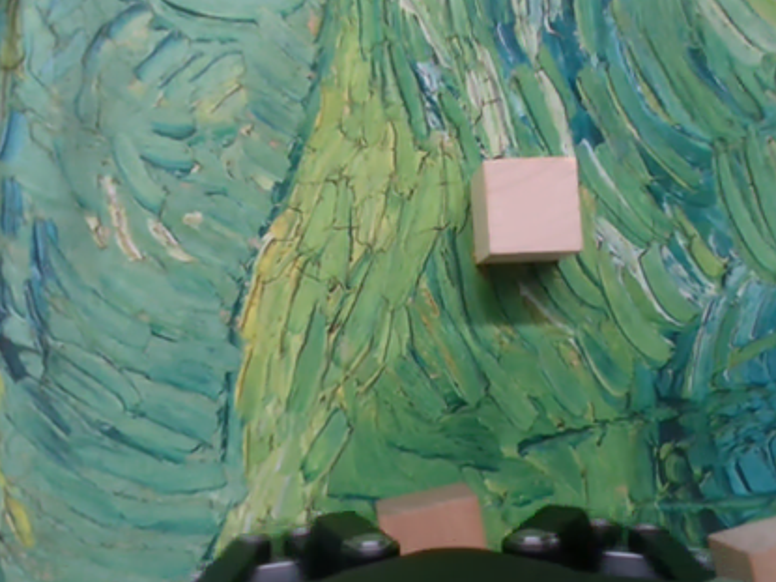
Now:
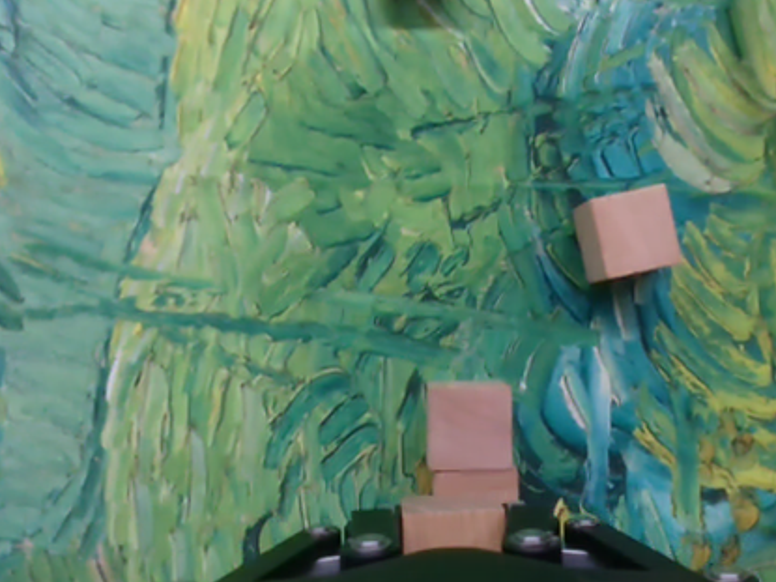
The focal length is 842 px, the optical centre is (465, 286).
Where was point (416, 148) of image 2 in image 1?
[524, 467]
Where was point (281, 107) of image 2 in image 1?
[366, 426]
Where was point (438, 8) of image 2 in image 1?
[544, 299]
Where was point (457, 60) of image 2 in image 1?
[567, 359]
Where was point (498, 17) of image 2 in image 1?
[612, 307]
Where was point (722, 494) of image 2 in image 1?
out of view
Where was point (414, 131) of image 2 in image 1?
[521, 447]
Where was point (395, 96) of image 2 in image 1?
[498, 405]
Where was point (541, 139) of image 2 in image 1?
[667, 449]
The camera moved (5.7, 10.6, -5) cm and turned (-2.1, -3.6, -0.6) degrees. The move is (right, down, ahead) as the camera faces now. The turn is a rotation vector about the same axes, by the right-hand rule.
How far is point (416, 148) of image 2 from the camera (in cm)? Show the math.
Match in image 1: (524, 467)
Lens distortion: small
With the camera's turn undone = (524, 467) rotated by (2.1, 3.6, 0.6) degrees = (575, 437)
Disparity in y = 437 - 148 = 289 px
Pixels from centre = 437 - 286 = 151 px
Depth = (focal length * move down - pixels from centre * move ahead) / disparity = (842 * 10.6 - 151 * (-5)) / 289 = (8925.2 - (-755)) / 289 = 9680.2 / 289 = 33.5 cm
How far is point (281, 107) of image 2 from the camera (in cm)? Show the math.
Match in image 1: (366, 426)
Lens distortion: small
With the camera's turn undone = (366, 426) rotated by (2.1, 3.6, 0.6) degrees = (418, 393)
Disparity in y = 393 - 107 = 286 px
Pixels from centre = 393 - 286 = 107 px
Depth = (focal length * move down - pixels from centre * move ahead) / disparity = (842 * 10.6 - 107 * (-5)) / 286 = (8925.2 - (-535)) / 286 = 9460.2 / 286 = 33.1 cm
